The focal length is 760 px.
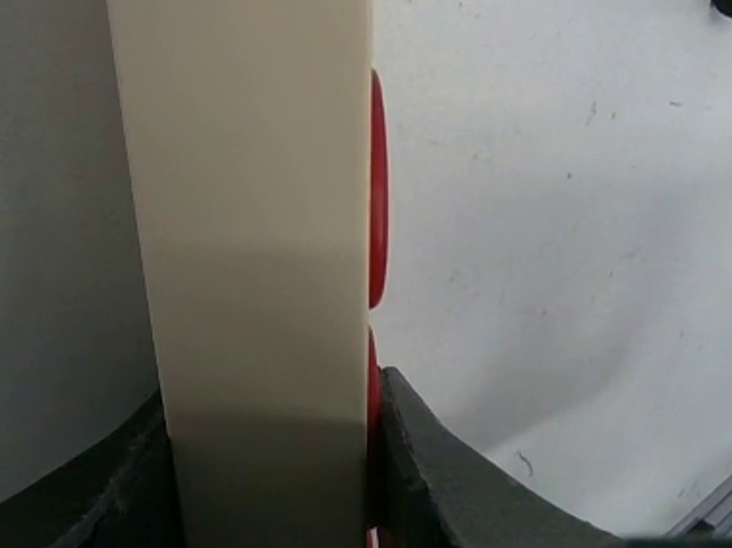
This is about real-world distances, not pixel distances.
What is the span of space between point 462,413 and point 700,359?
9.07 inches

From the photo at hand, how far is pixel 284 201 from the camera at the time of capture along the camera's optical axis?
9.0 cm

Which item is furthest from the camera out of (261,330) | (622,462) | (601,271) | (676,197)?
(622,462)

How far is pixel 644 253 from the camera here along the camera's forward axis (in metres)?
0.296

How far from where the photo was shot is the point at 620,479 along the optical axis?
0.376m

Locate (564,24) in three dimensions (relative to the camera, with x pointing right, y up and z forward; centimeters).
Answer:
(5.3, 6.7, 20.1)

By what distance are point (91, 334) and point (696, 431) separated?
415 millimetres

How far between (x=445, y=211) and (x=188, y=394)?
0.339 feet

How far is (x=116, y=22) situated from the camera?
0.078 metres

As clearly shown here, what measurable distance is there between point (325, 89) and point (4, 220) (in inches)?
2.25

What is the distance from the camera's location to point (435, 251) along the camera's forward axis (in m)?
0.193

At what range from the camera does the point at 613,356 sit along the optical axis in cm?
31.1

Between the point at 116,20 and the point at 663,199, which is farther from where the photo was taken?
the point at 663,199

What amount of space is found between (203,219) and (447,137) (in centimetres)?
10.2

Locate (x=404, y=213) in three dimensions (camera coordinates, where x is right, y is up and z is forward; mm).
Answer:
(9, 14, 178)

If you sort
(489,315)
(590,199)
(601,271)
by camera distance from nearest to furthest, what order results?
(489,315) < (590,199) < (601,271)

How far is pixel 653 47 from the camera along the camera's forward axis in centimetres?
24.2

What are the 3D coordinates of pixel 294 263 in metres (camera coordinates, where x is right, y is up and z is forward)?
(-0.009, 0.001, 0.094)

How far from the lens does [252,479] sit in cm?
11.0

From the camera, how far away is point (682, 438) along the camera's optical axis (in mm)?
439

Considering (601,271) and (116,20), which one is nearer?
(116,20)

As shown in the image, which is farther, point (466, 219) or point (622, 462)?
point (622, 462)

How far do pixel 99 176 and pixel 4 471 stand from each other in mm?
53
